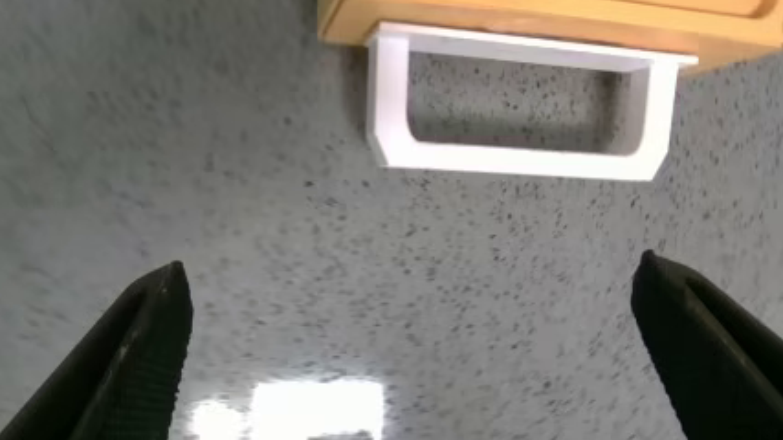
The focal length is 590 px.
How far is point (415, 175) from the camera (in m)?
0.30
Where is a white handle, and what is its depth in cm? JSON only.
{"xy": [629, 160], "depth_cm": 28.1}
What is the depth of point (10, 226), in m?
0.27
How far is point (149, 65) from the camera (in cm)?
27.1
